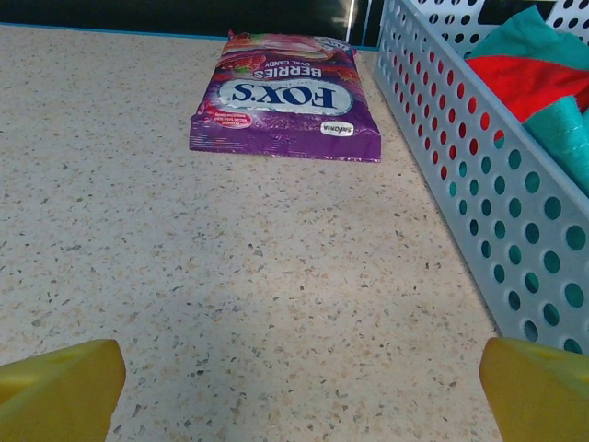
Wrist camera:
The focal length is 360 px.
Q1. Is it the spot at pixel 218,108 or the spot at pixel 164,401 that's farther from the camera?
A1. The spot at pixel 218,108 is the more distant one.

Q2. Find the distance between the spot at pixel 240,194 and the camera. (in metres)
A2. 0.230 m.

Q3. What's the depth to the spot at pixel 54,235? (in metres)
A3. Roughly 0.201 m from the viewpoint.

Q4. How far is the spot at pixel 572,426 from where the picture was taken? (in metres)
A4. 0.065 m or so.

Q5. Report the depth value at the spot at pixel 45,131. (in metres)
A5. Around 0.263 m.

Q6. how about the spot at pixel 285,296, is it farther than 0.4 m from the camera
A6. No.

